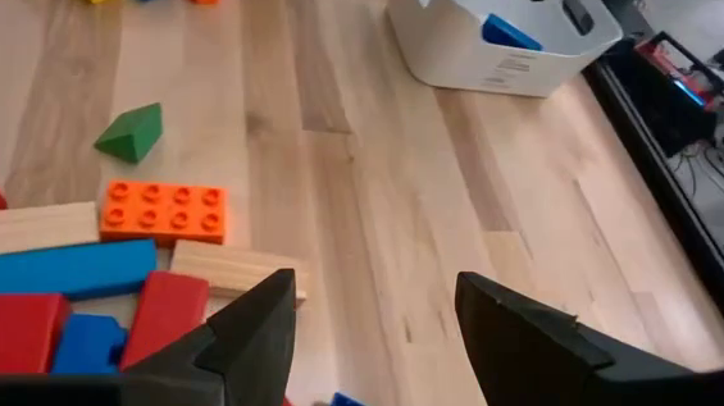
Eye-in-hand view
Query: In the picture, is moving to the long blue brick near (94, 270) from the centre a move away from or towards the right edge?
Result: Away from.
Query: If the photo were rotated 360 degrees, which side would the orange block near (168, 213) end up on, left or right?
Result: Left.
